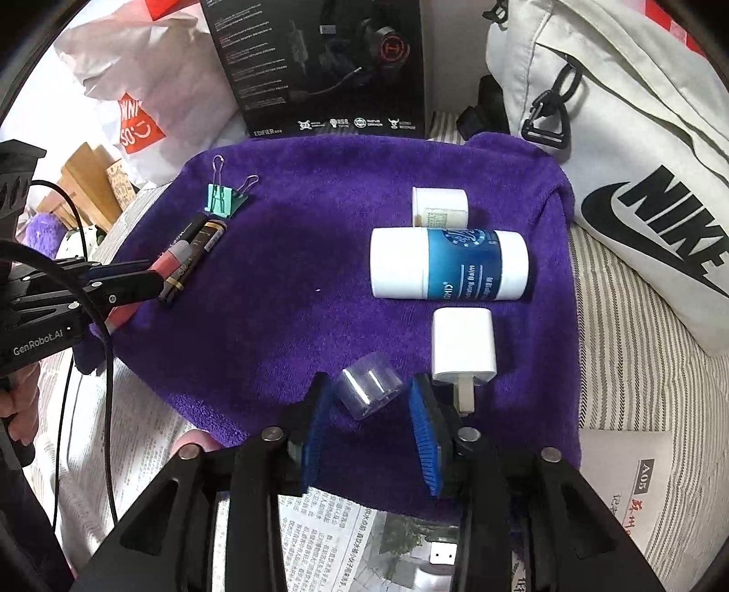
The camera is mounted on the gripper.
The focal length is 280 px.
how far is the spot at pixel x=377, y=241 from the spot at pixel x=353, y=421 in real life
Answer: 8.4 centimetres
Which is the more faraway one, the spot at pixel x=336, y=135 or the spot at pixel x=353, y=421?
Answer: the spot at pixel x=336, y=135
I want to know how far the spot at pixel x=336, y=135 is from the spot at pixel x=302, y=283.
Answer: 12.4 centimetres
